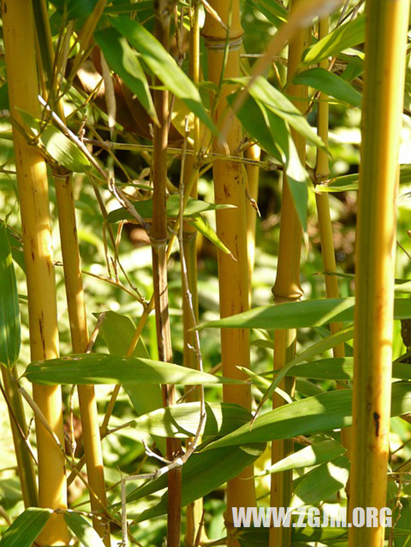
The actual distance between the spot at pixel (367, 344) and the green bamboo leaf at (115, 370) is close to 18.3 centimeters.
The depth of the golden bamboo stalk at (229, 231) is 74.8 centimeters.
Seen from the camera, the green bamboo leaf at (115, 370) lies at a depth of 65.9 centimeters.
The yellow bamboo culm at (324, 206) lies at roughly 80.9 centimeters from the camera.
In camera coordinates, the spot at pixel (5, 265) has a depth of 72.8 centimeters.
Of the spot at pixel (367, 344) and the spot at pixel (40, 165), the one in front from the camera's view is the spot at pixel (367, 344).
The camera's distance to the thin bamboo cane at (288, 285) comes out to 74.2 centimeters.
The direct distance between the golden bamboo stalk at (229, 231) and the spot at pixel (40, 165) works out to 15.2 centimeters.
